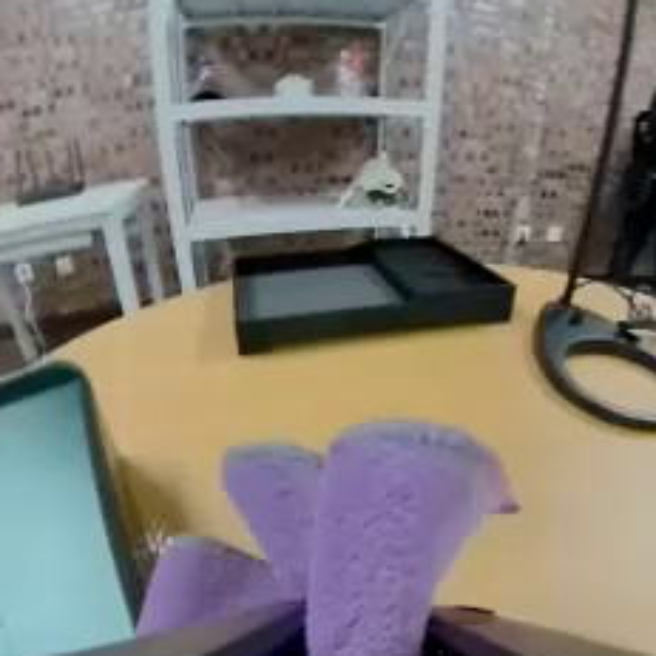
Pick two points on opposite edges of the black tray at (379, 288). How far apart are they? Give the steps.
Real span ≈ 31.1 cm
Opposite edges: (235, 306), (494, 274)
Span in pixels = sqrt((494 - 235)^2 + (306 - 274)^2) = 261 px
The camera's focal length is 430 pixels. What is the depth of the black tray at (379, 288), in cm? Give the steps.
Depth = focal length * real span / span in pixels = 430 * 31.1 / 261 = 51.2 cm
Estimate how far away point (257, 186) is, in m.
2.036
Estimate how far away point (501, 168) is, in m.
2.215
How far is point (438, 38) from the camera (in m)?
1.282
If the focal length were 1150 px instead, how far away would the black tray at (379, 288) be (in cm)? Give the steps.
Depth = focal length * real span / span in pixels = 1150 * 31.1 / 261 = 137.0 cm
